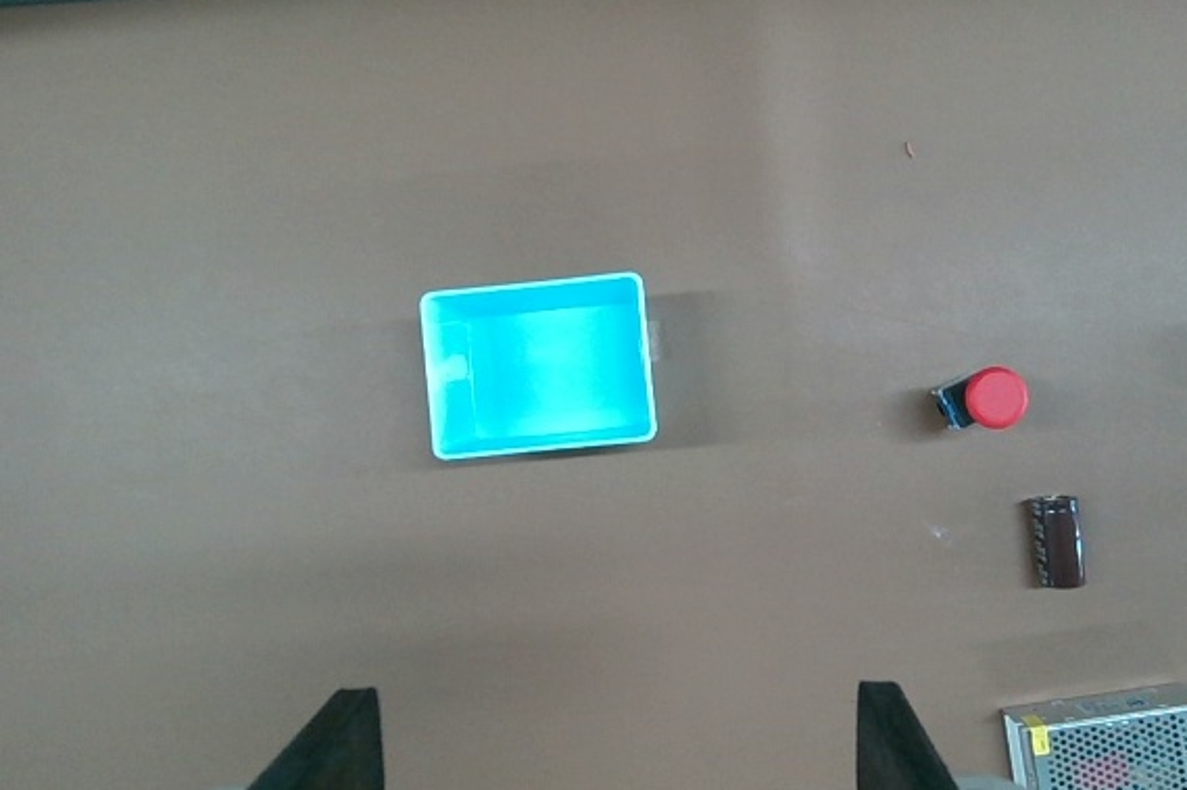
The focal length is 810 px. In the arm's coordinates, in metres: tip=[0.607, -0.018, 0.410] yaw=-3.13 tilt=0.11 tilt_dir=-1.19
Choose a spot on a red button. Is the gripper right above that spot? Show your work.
Red button: pixel (994, 399)
Where the gripper would land: (684, 491)
Error right in the picture ≈ 0.196 m
Error up in the picture ≈ 0.061 m
Picture right, in the arm's axes = (cos(yaw), sin(yaw)) = (cos(-3.13), sin(-3.13)) = (-1.000, -0.012)
Picture up, in the arm's axes = (-sin(yaw), cos(yaw)) = (0.012, -1.000)
Move = error right · picture right + error up · picture up = 0.196 · (-1.000, -0.012) + 0.061 · (0.012, -1.000) = (-0.195, -0.063) m
Target = tip + move = (0.607, -0.018) + (-0.195, -0.063) = (0.412, -0.081) m
Length of the move = √((-0.195)² + (-0.063)²) = 0.205 m
Lined up (within 0.02 m)? 0.205 ≥ 0.02, so no
